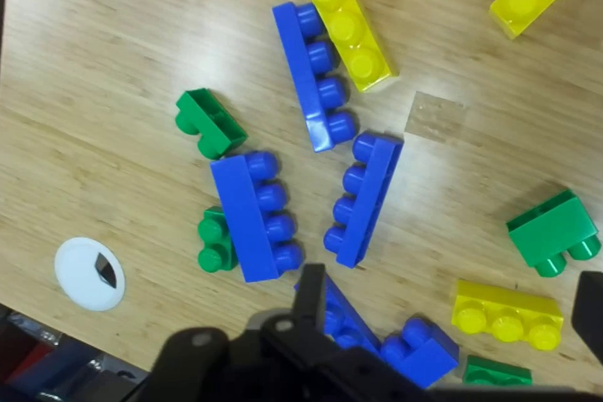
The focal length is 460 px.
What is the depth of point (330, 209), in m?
0.472
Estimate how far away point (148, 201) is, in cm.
51.3
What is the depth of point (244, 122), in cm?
46.0
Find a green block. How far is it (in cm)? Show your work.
Location: (553, 230)
Edges: (522, 255), (590, 217)
Apparent span = sqrt((590 - 522)^2 + (255 - 217)^2) = 78 px
Physical span: about 6.3 cm
Depth = focal length * physical span / apparent span = 460 * 6.3 / 78 = 37.2 cm
